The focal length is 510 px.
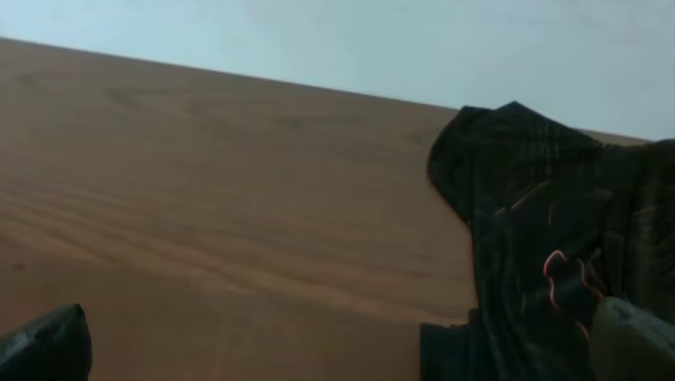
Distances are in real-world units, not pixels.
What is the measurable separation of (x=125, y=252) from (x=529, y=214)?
0.313m

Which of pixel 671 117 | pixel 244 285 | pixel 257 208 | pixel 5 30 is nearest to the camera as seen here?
pixel 244 285

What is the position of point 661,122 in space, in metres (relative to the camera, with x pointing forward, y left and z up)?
(0.554, -0.356, 0.075)

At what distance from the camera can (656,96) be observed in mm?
542

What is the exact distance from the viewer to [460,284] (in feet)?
1.174

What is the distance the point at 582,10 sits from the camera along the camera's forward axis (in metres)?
0.511

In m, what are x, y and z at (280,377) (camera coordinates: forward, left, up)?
(0.285, 0.031, -0.101)

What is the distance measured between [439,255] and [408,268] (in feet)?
0.096

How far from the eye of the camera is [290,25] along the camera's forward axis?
575 mm

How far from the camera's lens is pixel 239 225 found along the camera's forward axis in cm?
38.6

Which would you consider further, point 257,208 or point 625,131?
point 625,131

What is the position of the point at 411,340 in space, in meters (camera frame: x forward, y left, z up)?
(0.314, -0.045, -0.090)

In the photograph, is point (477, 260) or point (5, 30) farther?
point (5, 30)

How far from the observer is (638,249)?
0.382 m

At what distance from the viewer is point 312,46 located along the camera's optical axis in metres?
0.583

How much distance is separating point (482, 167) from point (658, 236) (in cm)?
15.0

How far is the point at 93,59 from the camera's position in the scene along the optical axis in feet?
2.035

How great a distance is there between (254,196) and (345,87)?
0.778ft

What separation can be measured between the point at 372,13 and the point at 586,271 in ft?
1.124

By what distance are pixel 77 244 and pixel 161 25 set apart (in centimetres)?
34.6

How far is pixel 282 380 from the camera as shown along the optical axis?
28.3cm

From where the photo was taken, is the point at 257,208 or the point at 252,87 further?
the point at 252,87

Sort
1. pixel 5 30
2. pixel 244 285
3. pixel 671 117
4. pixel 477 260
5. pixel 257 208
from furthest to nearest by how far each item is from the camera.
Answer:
pixel 5 30, pixel 671 117, pixel 257 208, pixel 477 260, pixel 244 285
